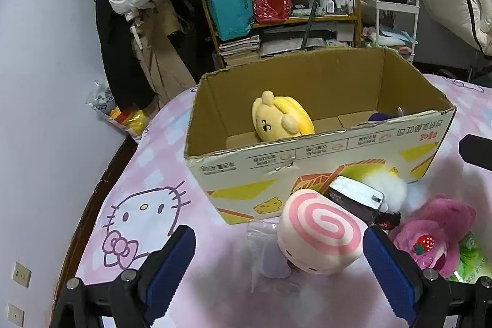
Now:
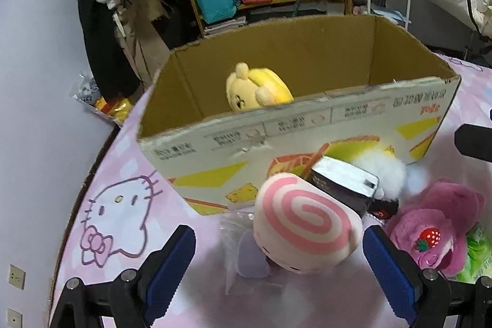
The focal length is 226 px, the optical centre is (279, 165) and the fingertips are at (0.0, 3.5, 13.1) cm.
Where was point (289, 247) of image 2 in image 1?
[309, 251]
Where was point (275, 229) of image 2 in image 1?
[298, 236]
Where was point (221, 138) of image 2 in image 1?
[260, 159]
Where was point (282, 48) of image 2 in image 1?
[301, 77]
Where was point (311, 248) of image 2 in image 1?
[327, 252]
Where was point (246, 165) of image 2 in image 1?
[275, 182]
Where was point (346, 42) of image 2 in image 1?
[358, 72]
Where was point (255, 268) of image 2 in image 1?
[278, 270]
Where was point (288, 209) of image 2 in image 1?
[310, 219]
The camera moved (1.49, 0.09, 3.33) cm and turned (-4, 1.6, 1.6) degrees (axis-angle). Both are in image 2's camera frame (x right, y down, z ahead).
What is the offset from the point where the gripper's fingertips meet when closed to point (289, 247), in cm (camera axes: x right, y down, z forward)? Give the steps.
Match in image 1: (309, 251)
Lens distortion: too large to triangulate
Estimated depth ≈ 13.5 cm
Right of the camera ≈ 0.6 cm
Down from the camera ≈ 5.2 cm
From the fingertips = (right, down, depth) - fingertips = (0.6, 5.2, 13.5) - (0.0, 3.5, 13.1) = (0.6, 1.7, 0.4) cm
Between the fingers? maybe
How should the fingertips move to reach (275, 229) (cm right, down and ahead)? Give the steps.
Match in image 1: (298, 236)
Lens distortion: too large to triangulate
Estimated depth ≈ 13.9 cm
Right of the camera ≈ -0.3 cm
Down from the camera ≈ 4.1 cm
From the fingertips = (right, down, depth) - fingertips = (-0.3, 4.1, 13.9) - (0.0, 3.5, 13.1) = (-0.3, 0.6, 0.8) cm
Between the fingers? maybe
